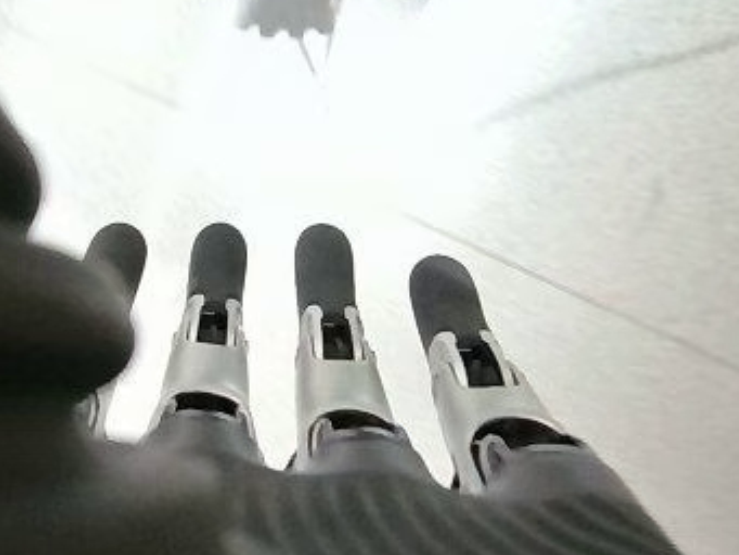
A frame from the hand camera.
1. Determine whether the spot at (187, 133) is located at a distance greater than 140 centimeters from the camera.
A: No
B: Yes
A
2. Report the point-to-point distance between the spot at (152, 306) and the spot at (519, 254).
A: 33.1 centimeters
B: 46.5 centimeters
A
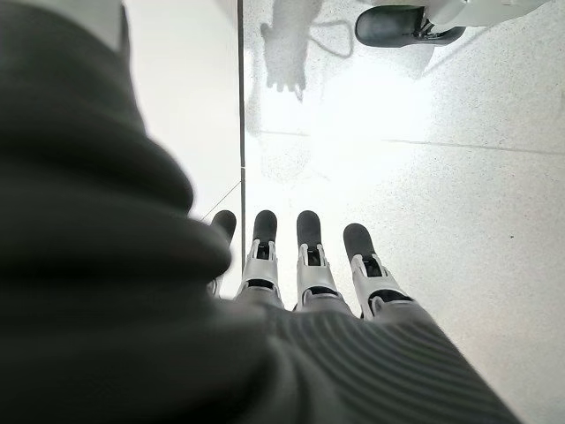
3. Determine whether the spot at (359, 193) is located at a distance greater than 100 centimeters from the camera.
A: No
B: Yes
A
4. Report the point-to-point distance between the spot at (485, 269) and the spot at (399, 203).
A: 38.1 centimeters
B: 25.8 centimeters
B
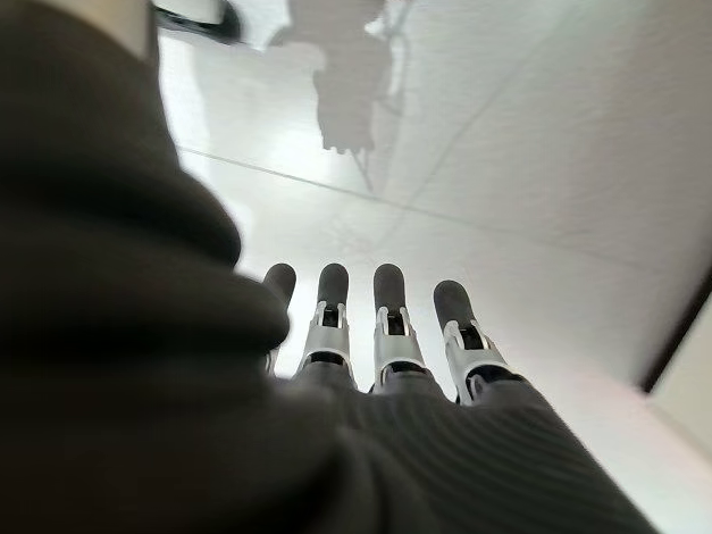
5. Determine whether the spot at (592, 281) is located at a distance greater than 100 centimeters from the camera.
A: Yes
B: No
B
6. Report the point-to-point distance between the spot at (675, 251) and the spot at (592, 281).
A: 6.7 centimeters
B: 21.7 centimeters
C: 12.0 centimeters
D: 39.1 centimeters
C
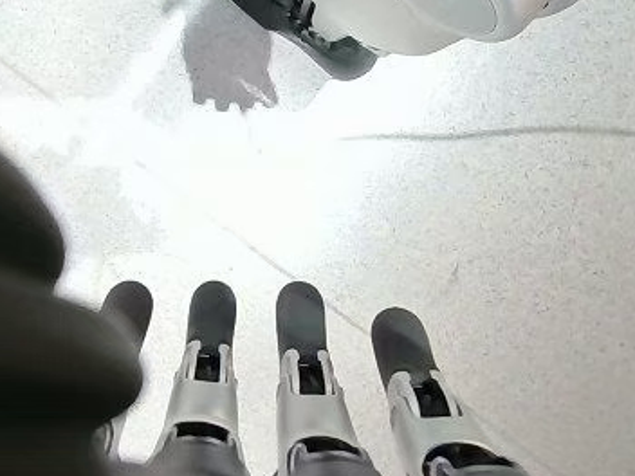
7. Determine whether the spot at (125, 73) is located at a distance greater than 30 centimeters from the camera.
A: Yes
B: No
A
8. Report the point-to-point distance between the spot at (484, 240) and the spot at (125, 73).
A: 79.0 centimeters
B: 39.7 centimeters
B
